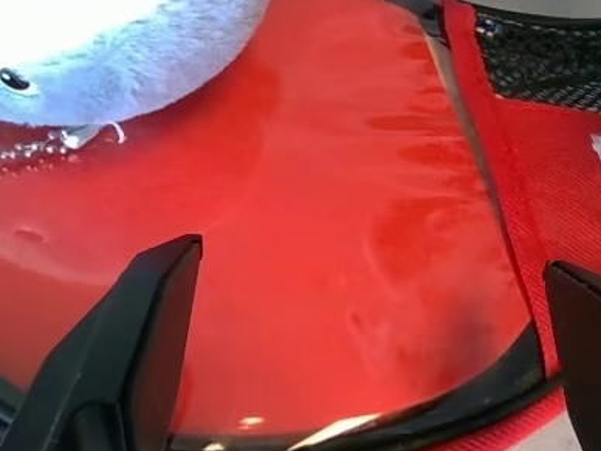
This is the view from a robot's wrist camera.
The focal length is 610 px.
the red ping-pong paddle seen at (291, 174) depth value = 17.9 centimeters
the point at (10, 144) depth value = 17.6 centimeters
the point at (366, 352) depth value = 15.3 centimeters
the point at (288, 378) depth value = 14.9 centimeters
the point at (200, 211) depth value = 17.3 centimeters
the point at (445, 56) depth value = 20.9 centimeters
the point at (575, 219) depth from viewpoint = 17.0 centimeters
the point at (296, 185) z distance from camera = 17.8 centimeters
